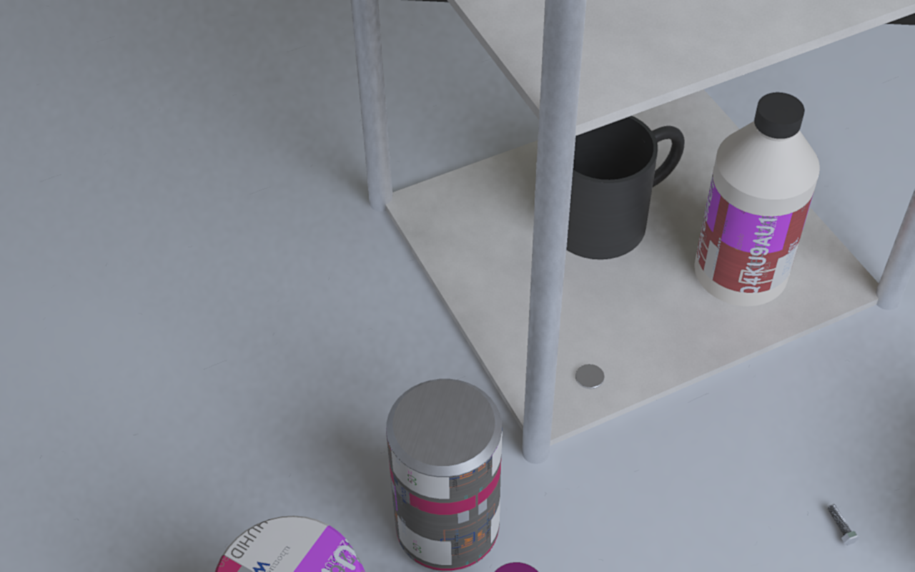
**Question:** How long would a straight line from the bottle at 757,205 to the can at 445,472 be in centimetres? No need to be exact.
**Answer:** I get 29 centimetres.

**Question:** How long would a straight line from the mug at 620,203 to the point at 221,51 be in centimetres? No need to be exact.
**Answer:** I get 41 centimetres.

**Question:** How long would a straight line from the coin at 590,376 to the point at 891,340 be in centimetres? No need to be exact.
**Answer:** I get 22 centimetres.

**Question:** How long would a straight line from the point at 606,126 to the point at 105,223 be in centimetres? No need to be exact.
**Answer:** I get 39 centimetres.

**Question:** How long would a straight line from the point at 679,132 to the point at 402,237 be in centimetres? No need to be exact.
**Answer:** I get 22 centimetres.

